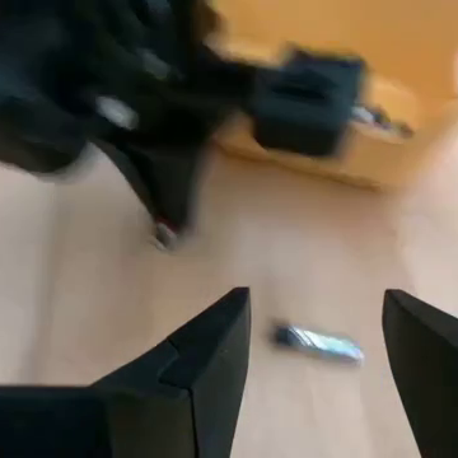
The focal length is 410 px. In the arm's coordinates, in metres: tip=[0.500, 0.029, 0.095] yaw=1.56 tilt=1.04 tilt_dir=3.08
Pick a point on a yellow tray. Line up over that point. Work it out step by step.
Yellow tray: pixel (421, 40)
Where the gripper would land: (291, 404)
Error right in the picture ≈ 0.090 m
Error up in the picture ≈ 0.227 m
Picture right, in the arm's axes = (cos(yaw), sin(yaw)) = (cos(1.56), sin(1.56)) = (0.011, 1.000)
Picture up, in the arm's axes = (-sin(yaw), cos(yaw)) = (-1.000, 0.011)
Move = error right × picture right + error up × picture up = 0.090 × (0.011, 1.000) + 0.227 × (-1.000, 0.011) = (-0.226, 0.092) m
New position = tip + move = (0.500, 0.029) + (-0.226, 0.092) = (0.274, 0.121) m
Length of the move = √((-0.226)² + 0.092²) = 0.244 m
Lined up before moving (within 0.02 m)? 0.244 ≥ 0.02, so no
